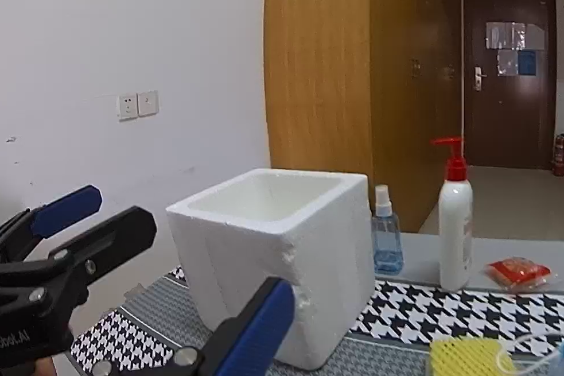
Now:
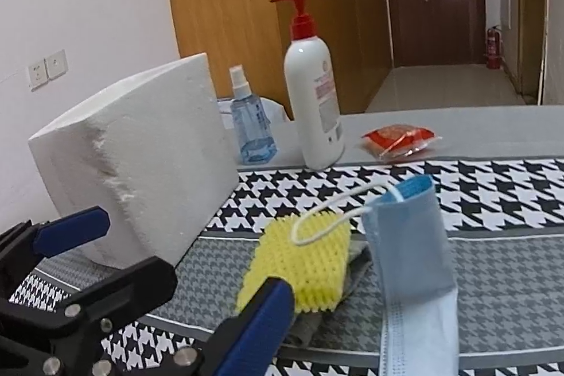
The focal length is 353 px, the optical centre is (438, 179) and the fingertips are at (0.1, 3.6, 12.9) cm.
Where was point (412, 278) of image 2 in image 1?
out of view
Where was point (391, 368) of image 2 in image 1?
out of view
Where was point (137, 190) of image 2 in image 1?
[312, 299]
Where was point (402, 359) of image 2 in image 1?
out of view
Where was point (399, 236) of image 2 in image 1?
out of view
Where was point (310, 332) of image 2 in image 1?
out of view
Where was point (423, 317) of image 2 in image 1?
out of view
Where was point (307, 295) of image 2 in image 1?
out of view
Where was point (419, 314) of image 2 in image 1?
out of view
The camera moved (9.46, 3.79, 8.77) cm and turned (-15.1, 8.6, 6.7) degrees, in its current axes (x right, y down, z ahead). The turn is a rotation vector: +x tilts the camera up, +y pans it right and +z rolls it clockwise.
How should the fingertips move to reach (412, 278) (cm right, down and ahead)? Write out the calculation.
Match in image 1: out of view, so can't triangulate
Depth by eye: about 20.3 cm
Right of the camera = (x - centre x) * depth / focal length = (412 - 438) * 20.3 / 353 = -1.5 cm
Down from the camera = (y - centre y) * depth / focal length = (278 - 179) * 20.3 / 353 = 5.7 cm
From the fingertips = (right, down, depth) - fingertips = (-1.5, 5.7, 20.3) - (0.1, 3.6, 12.9) = (-1.6, 2.1, 7.4) cm
Would closing now pinch that exact spot? no
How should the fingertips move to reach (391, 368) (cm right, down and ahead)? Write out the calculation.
Match in image 1: out of view, so can't triangulate
Depth by eye: about 16.7 cm
Right of the camera: about -2.5 cm
Down from the camera: about 10.0 cm
From the fingertips = (right, down, depth) - fingertips = (-2.5, 10.0, 16.7) - (0.1, 3.6, 12.9) = (-2.6, 6.4, 3.8) cm
Would closing now pinch that exact spot? no
